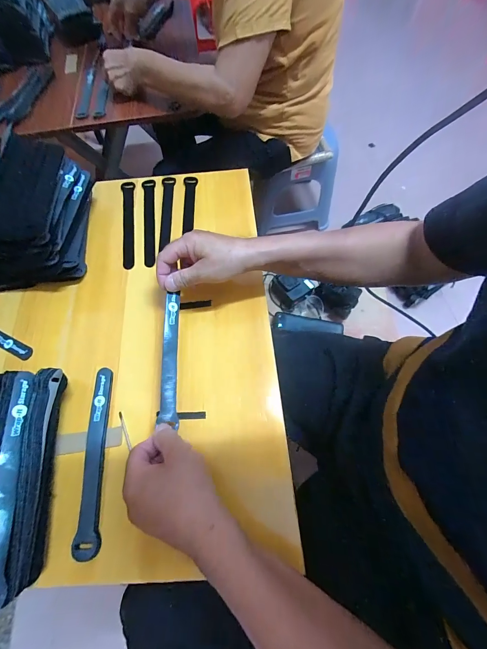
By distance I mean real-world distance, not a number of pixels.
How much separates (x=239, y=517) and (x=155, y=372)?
7.59 inches

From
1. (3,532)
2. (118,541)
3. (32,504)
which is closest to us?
(3,532)

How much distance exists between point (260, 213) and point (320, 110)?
336mm

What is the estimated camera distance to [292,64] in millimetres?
562

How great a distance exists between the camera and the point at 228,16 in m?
0.43

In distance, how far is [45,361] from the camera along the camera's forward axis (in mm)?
396

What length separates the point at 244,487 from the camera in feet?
1.13

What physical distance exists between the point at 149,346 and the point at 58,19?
910 mm

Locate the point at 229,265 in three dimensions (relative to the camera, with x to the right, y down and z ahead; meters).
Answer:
(-0.019, -0.074, 0.351)

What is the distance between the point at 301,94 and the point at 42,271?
2.153 feet

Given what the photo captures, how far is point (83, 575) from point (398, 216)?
122.8cm

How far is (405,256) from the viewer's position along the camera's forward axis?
0.37m

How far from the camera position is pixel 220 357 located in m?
0.41

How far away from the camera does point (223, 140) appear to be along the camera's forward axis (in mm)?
687

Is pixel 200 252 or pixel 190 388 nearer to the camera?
pixel 200 252

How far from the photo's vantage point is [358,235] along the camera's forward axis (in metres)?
0.38

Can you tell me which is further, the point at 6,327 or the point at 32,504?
the point at 6,327

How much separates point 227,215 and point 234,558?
0.61 metres

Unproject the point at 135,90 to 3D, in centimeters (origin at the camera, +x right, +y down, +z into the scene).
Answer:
(-22.3, -48.2, 54.8)

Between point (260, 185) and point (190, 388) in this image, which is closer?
point (190, 388)

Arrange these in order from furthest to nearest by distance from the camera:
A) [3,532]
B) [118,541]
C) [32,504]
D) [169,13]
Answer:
[169,13]
[118,541]
[32,504]
[3,532]

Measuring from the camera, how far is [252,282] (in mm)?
476

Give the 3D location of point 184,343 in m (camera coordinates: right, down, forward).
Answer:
(-0.087, 0.025, 0.411)
